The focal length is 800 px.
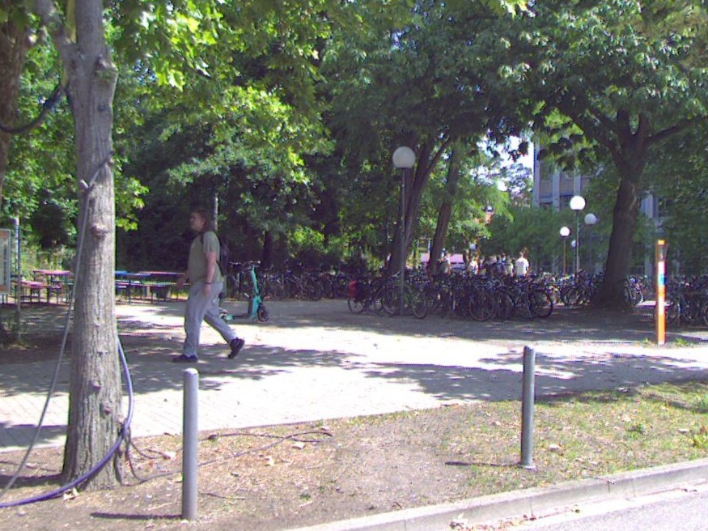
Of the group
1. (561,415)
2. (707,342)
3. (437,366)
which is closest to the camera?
(561,415)

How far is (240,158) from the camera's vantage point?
26196 millimetres

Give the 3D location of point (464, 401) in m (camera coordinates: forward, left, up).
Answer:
(7.79, -1.06, -1.27)

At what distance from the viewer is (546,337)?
46.0 feet

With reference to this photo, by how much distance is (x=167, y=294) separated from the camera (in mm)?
24464

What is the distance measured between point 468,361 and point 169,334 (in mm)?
5182

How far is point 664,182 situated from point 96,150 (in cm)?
3905

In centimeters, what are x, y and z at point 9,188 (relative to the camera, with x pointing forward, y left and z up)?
(1978, 878, 188)

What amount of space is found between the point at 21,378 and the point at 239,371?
2459 millimetres

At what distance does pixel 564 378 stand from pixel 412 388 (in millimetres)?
2151

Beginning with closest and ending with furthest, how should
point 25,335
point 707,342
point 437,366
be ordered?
point 437,366 → point 25,335 → point 707,342

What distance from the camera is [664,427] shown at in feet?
23.3

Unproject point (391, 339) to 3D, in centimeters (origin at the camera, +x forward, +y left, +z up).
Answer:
(1307, -59, -117)

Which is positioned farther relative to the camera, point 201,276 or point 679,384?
point 201,276

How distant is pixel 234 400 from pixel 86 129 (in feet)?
11.3

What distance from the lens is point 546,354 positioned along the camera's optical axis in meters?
11.7

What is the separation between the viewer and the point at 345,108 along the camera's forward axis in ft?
92.2

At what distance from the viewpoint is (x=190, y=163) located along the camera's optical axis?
2625 cm

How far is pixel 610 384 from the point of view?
897 centimetres

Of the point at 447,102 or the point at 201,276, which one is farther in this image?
the point at 447,102

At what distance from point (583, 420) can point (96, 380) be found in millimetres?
4456

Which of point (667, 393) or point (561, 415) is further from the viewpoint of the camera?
point (667, 393)

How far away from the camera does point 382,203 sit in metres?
39.0
